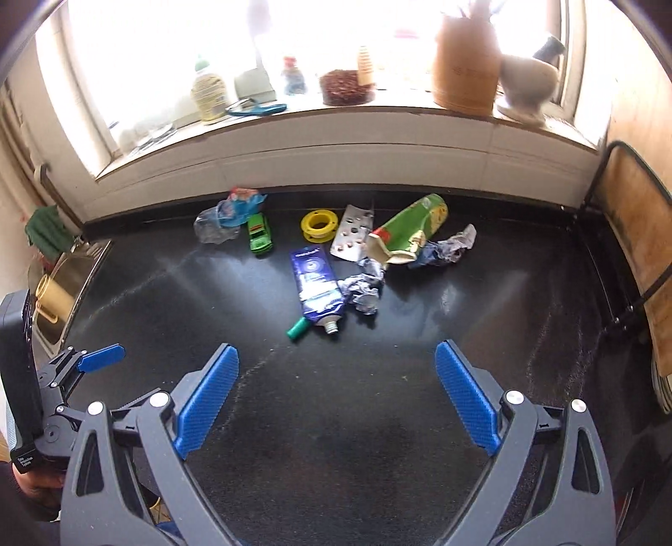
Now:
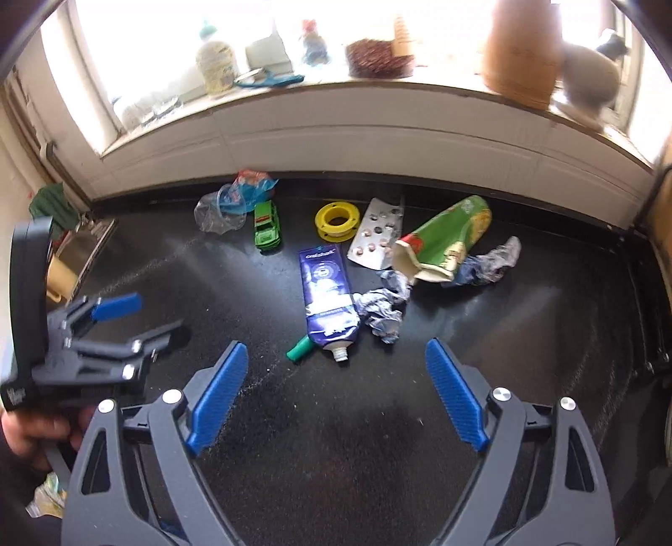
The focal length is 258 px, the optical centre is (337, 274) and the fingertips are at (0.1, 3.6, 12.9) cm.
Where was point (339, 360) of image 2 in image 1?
[331, 332]
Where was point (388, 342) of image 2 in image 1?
[369, 314]
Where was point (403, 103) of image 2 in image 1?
[368, 123]
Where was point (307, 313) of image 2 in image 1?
[301, 298]
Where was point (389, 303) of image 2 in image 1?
[367, 283]
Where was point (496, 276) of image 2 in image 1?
[455, 256]
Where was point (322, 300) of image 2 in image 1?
[312, 287]
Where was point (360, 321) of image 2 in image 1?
[345, 300]
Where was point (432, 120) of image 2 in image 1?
[393, 135]
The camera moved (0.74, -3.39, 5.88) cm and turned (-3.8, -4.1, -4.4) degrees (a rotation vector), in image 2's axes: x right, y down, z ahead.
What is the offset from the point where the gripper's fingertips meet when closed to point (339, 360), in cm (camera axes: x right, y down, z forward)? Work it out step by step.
Same point in image 1: (331, 332)
Lens distortion: small
Without the rotation = (331, 332) rotated by (3.8, 4.1, 4.4) degrees = (346, 314)
Disparity in y = 314 - 360 = -46 px
Pixels from centre = 314 - 274 = 40 px
Depth = (focal length * move down - pixels from centre * move ahead) / disparity = (258 * (-3.39) - 40 * 5.88) / (-46) = (-874.62 - 235.2) / (-46) = -1109.82 / (-46) = 24.1 cm
Right of the camera: about 0.2 cm
Down from the camera: about 8.3 cm
From the fingertips = (right, down, depth) - fingertips = (0.2, 8.3, 24.1) - (0.1, 3.6, 12.9) = (0.1, 4.7, 11.2) cm
Between the fingers? no
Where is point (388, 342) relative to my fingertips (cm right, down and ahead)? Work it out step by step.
Same point in image 1: (369, 314)
Lens distortion: small
Without the rotation = (369, 314) rotated by (3.8, 4.1, 4.4) degrees = (385, 300)
Disparity in y = 300 - 342 = -42 px
Pixels from centre = 300 - 274 = 26 px
Depth = (focal length * move down - pixels from centre * move ahead) / disparity = (258 * (-3.39) - 26 * 5.88) / (-42) = (-874.62 - 152.88) / (-42) = -1027.5 / (-42) = 24.5 cm
Right of the camera: about 5.0 cm
Down from the camera: about 6.7 cm
From the fingertips = (right, down, depth) - fingertips = (5.0, 6.7, 24.5) - (0.1, 3.6, 12.9) = (4.9, 3.1, 11.6) cm
Between the fingers? no
